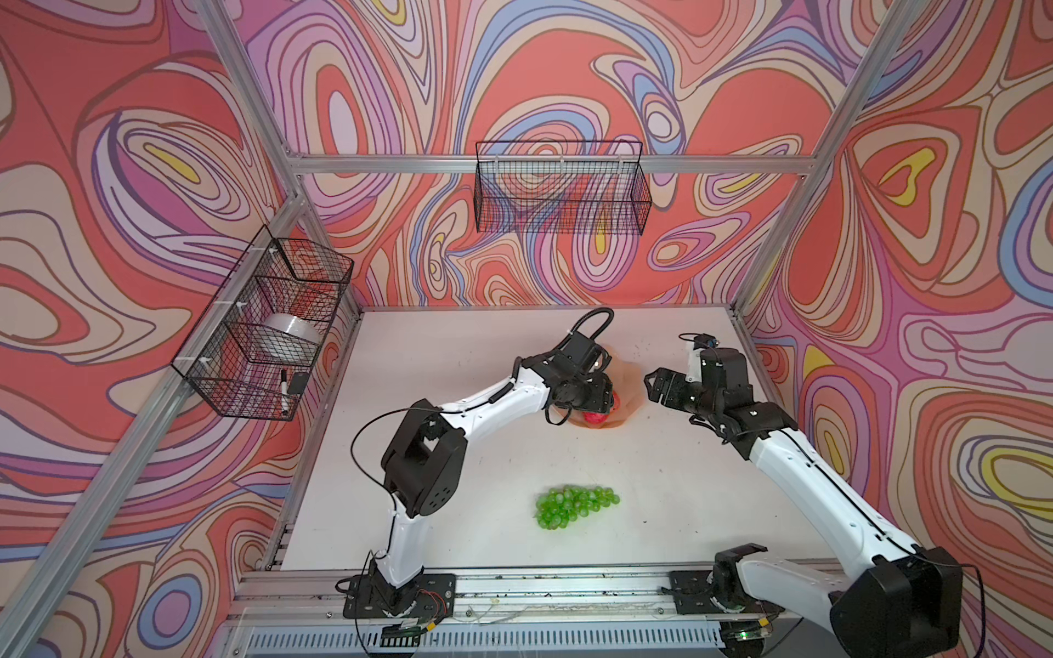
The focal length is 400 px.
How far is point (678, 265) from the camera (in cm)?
117.7
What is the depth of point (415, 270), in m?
1.171
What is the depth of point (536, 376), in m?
0.640
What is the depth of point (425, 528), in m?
0.597
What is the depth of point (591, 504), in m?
0.822
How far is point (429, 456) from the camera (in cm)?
52.3
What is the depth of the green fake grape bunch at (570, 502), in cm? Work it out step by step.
Actual size ≈ 15.6 cm
Edges: (536, 518), (604, 486)
Size in the image = √((604 - 536)² + (518 - 486)²) = 75 px
Distance from the camera = focal length · actual size / size in the image = 400 · 15.6 / 75 = 83.2 cm
